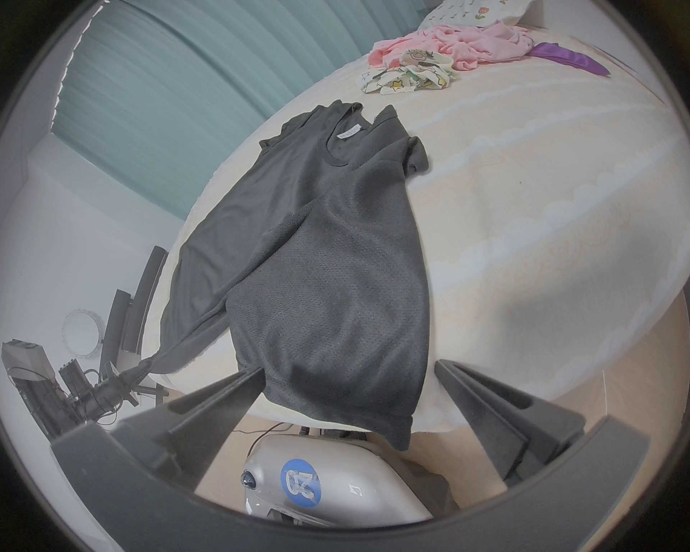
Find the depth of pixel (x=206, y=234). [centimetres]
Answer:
36.2 centimetres
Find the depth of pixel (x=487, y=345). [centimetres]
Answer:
6.9 centimetres
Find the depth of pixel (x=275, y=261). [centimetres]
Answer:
14.8 centimetres
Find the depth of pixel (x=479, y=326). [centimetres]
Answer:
7.3 centimetres
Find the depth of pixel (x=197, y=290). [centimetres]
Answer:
26.4 centimetres
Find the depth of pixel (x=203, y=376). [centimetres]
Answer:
17.7 centimetres
